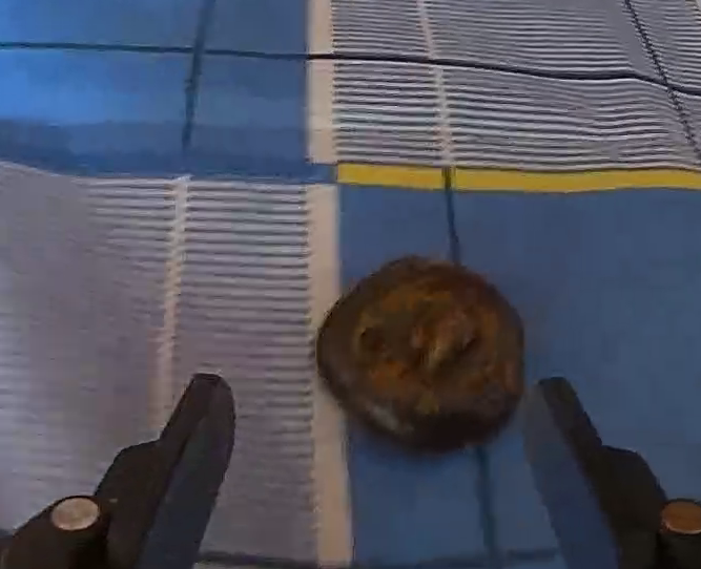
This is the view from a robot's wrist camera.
Which of the spot at (217, 89) and the spot at (1, 233) is at the front, depth-wise? Format: JSON -> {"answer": "spot at (1, 233)"}
Depth estimate for the dark wrinkled round fruit seen at (424, 352), please. I need it in centimetres. No need to be exact. Format: JSON -> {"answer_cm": 14}
Is it the case that the spot at (317, 8) lies farther from the camera than the spot at (234, 561)? Format: JSON -> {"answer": true}
